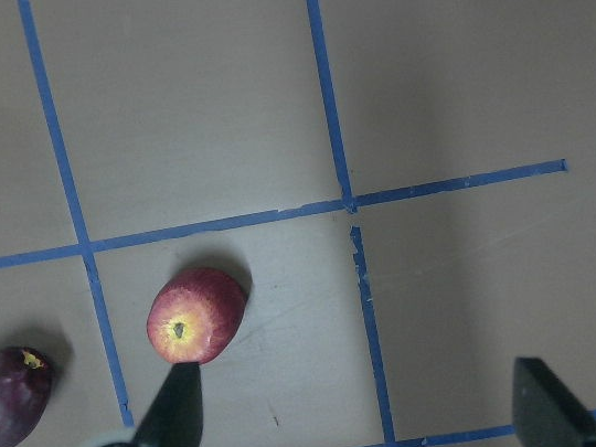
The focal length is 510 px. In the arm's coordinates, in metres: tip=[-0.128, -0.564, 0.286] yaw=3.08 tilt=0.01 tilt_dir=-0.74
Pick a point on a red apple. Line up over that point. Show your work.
Red apple: at (197, 311)
Going straight down, the gripper lands at: (334, 218)
Gap right in the picture ≈ -0.109 m
Gap up in the picture ≈ -0.062 m
Picture right, in the arm's axes = (cos(yaw), sin(yaw)) = (cos(3.08), sin(3.08)) = (-0.998, 0.062)
Picture up, in the arm's axes = (-sin(yaw), cos(yaw)) = (-0.062, -0.998)
Move = gap right × picture right + gap up × picture up = -0.109 × (-0.998, 0.062) + (-0.062) × (-0.062, -0.998) = (0.113, 0.055) m
New position = tip + move = (-0.128, -0.564) + (0.113, 0.055) = (-0.015, -0.509) m
Distance to move = √(0.113² + 0.055²) = 0.126 m
Lined up before the move (within 0.02 m)? 0.126 ≥ 0.02, so no
